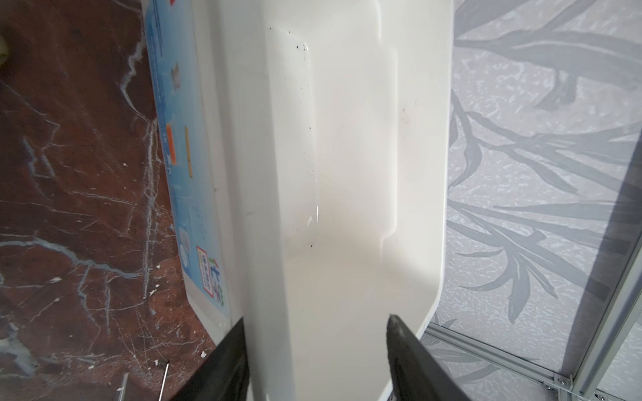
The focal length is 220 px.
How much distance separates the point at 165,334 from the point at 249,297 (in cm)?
19.5

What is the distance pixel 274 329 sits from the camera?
7.7cm

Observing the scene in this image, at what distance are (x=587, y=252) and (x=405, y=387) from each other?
554 mm

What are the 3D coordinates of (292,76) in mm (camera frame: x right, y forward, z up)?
(-34, 271, 139)

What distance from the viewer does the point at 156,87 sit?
0.552 feet

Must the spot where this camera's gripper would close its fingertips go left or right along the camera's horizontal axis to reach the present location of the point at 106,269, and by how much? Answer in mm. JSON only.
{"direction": "left", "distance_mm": 162}

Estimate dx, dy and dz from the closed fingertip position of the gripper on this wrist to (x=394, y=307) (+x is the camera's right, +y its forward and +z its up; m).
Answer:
(0.074, 0.128, -0.048)

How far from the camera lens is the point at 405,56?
22.8 centimetres

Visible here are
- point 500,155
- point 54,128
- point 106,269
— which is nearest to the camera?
point 54,128

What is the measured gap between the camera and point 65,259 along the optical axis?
0.155m

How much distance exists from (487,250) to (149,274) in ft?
2.026

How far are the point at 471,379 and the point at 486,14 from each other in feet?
2.801

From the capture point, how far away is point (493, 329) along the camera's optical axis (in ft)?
2.127

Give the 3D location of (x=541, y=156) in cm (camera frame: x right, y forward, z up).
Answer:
(35.3, 35.7, 6.5)

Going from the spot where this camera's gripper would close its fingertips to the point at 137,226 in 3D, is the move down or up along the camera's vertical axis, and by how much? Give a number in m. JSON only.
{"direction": "up", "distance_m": 0.030}

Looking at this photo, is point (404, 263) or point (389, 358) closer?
point (389, 358)

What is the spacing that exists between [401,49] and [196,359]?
1.174ft

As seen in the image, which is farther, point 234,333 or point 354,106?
point 354,106

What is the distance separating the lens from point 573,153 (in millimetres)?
334

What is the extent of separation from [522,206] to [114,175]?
0.586 metres

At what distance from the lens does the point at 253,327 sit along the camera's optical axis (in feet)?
0.245

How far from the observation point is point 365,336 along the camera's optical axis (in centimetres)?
19.1

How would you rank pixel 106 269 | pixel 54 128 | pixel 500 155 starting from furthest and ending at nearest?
1. pixel 500 155
2. pixel 106 269
3. pixel 54 128

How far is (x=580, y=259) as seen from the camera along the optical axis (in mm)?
413

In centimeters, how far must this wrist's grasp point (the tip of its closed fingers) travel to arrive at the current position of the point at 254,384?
2.8

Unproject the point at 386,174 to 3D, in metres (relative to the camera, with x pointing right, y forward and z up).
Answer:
(0.079, 0.267, 0.028)

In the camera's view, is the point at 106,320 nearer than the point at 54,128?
No
